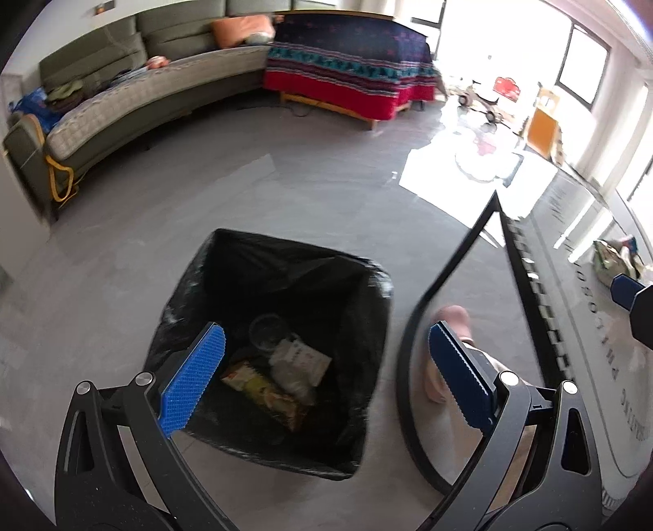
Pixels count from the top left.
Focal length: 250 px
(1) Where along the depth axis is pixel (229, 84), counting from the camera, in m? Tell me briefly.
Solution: The depth of pixel (229, 84) is 1.121m.
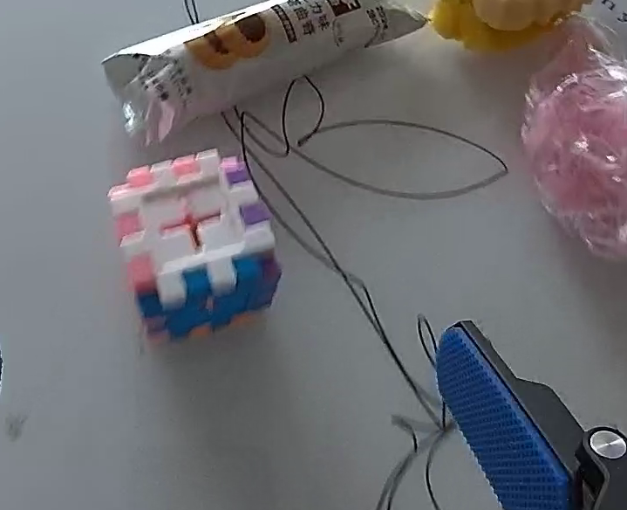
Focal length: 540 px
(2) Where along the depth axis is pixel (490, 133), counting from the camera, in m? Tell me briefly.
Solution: The depth of pixel (490, 133) is 0.221m.
